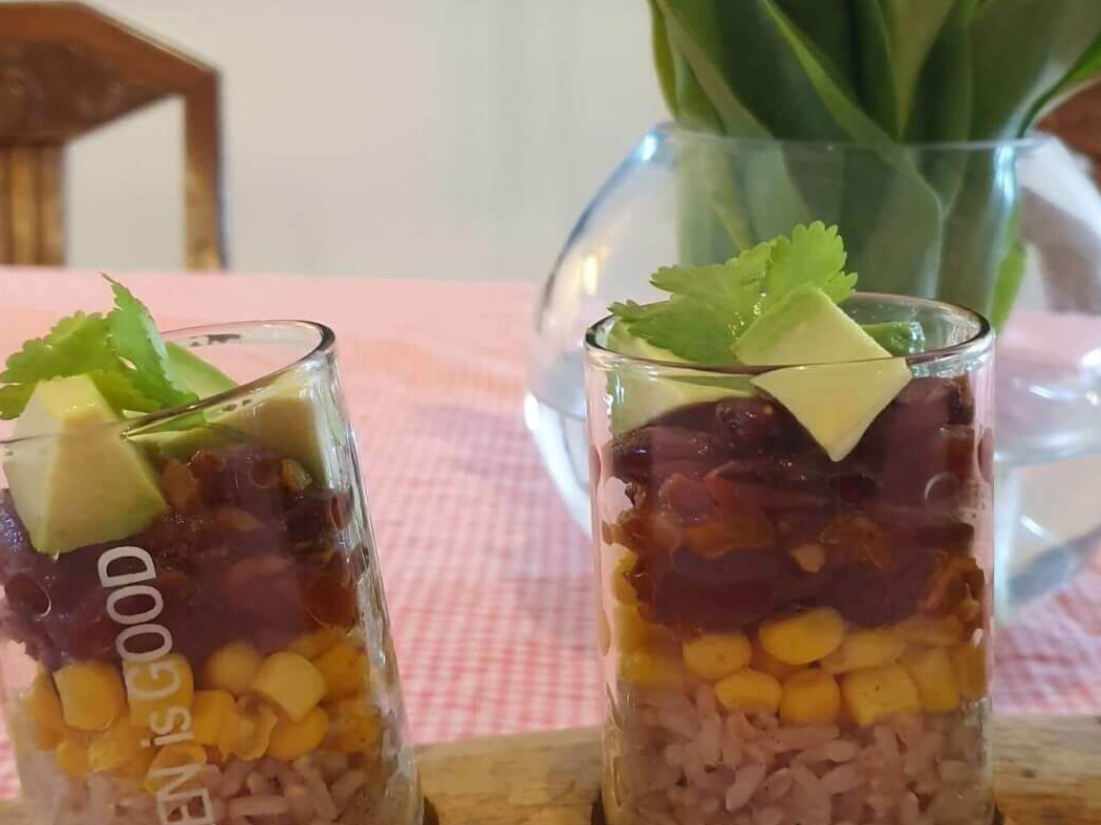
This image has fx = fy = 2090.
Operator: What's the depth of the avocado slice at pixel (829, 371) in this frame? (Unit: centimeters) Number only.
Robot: 26.7
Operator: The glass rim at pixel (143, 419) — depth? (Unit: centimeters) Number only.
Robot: 27.0
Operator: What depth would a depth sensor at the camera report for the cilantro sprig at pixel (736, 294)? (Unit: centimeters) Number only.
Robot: 29.0
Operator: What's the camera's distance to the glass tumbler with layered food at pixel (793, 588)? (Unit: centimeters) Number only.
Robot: 27.6
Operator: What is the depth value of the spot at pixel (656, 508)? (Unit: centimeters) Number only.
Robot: 28.0
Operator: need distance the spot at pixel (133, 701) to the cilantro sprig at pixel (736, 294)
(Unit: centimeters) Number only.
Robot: 9.8
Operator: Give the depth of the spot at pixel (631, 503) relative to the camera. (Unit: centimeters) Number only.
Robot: 28.5
